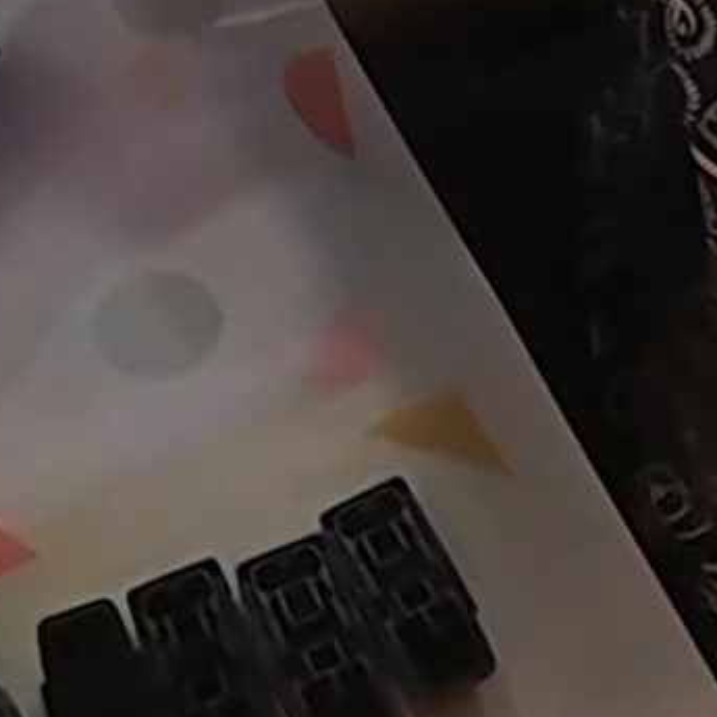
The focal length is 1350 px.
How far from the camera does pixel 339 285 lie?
1.191 ft

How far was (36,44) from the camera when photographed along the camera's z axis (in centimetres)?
38.1

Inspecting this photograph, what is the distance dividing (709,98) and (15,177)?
182 millimetres

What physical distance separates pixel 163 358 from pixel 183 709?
0.292ft

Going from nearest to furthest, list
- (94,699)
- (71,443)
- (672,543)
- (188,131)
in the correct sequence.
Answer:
(94,699) → (71,443) → (188,131) → (672,543)

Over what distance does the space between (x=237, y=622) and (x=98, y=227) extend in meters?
0.113

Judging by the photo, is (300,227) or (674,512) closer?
(300,227)

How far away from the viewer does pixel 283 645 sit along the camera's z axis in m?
0.310

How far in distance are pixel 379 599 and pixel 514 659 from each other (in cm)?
3.8

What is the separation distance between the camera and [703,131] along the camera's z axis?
0.318 m

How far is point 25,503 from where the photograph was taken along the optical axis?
334 mm

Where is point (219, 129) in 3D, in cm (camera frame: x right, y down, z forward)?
(-3.9, -6.5, 37.7)

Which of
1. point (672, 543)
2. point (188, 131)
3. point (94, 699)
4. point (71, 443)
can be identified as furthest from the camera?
point (672, 543)

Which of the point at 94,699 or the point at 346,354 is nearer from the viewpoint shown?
the point at 94,699

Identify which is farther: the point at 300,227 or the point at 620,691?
the point at 300,227

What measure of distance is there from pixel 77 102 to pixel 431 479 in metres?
0.144

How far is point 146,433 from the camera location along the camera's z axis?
0.341 metres

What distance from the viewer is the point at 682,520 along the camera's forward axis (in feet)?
1.336

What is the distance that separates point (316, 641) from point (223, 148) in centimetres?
14.2

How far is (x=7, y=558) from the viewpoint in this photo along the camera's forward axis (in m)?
0.330

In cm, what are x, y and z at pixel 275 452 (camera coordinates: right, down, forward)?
(-2.1, 2.3, 34.1)

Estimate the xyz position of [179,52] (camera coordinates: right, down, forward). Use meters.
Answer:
(-0.052, -0.088, 0.383)

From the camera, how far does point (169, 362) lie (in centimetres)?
34.7
